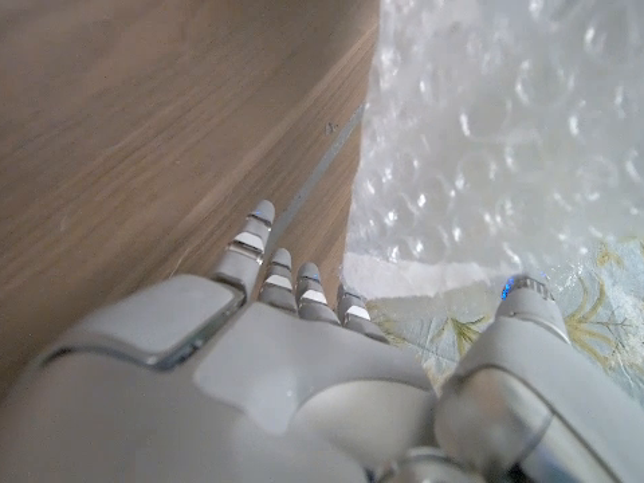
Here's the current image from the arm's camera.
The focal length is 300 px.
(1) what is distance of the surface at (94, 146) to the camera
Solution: 16.5 cm
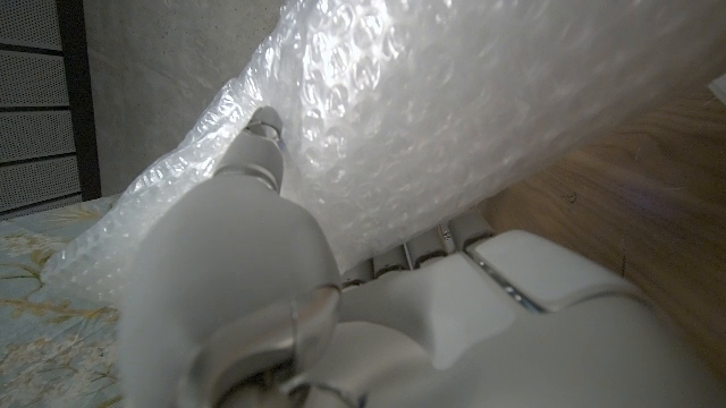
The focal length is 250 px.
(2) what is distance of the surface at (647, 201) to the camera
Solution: 21.8 cm
